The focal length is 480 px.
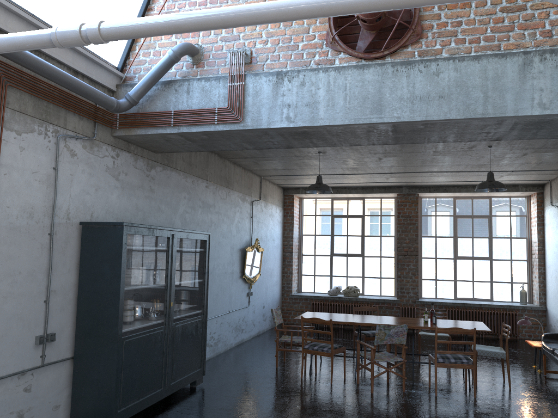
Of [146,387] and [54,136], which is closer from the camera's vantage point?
[54,136]

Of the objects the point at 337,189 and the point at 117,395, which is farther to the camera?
the point at 337,189

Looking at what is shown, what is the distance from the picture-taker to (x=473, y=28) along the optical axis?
5.13 metres

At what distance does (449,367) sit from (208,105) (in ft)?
16.4

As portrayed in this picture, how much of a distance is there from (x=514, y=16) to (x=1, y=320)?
5.90 m

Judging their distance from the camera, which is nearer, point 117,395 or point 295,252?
point 117,395

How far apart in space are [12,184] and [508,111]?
16.1 feet

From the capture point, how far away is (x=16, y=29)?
4.62 m

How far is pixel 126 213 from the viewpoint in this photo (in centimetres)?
643

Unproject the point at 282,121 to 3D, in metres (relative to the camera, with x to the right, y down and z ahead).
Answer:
(0.04, -1.00, 5.51)

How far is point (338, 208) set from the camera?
14452mm

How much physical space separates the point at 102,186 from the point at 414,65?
3.91 metres

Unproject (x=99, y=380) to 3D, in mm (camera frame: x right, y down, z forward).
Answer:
(-1938, 1855, 5231)

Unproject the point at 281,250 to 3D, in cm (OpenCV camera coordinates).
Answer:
(9, 118, 1389)

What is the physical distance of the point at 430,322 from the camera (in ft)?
26.7

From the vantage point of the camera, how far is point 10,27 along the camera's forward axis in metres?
4.56

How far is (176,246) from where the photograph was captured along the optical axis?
653 cm

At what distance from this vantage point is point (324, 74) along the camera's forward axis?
17.8 feet

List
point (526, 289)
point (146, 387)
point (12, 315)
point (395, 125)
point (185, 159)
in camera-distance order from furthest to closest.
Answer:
point (526, 289)
point (185, 159)
point (146, 387)
point (395, 125)
point (12, 315)

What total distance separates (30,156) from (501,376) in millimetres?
7875

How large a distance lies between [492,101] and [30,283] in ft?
16.4

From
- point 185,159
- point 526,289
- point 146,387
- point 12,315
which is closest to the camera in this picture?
point 12,315

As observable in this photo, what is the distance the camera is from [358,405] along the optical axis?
6.44 m
